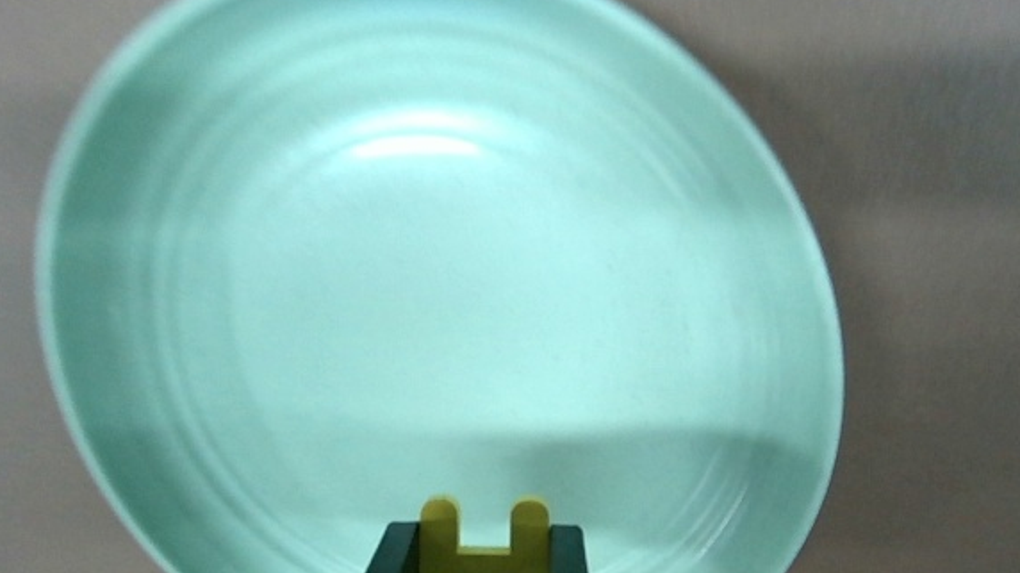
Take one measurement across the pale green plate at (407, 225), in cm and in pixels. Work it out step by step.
True size ≈ 18.8 cm
Edges: (38, 279), (831, 293)
Size in the image = √((831 − 38)² + (293 − 279)²) = 793 px
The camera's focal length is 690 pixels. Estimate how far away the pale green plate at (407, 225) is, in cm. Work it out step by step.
Depth = focal length × true size ÷ size in the image = 690 × 18.8 ÷ 793 = 16.4 cm
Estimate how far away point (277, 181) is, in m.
0.179
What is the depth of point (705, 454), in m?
0.179
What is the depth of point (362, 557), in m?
0.216
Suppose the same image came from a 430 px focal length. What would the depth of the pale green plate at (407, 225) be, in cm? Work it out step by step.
Depth = focal length × true size ÷ size in the image = 430 × 18.8 ÷ 793 = 10.2 cm
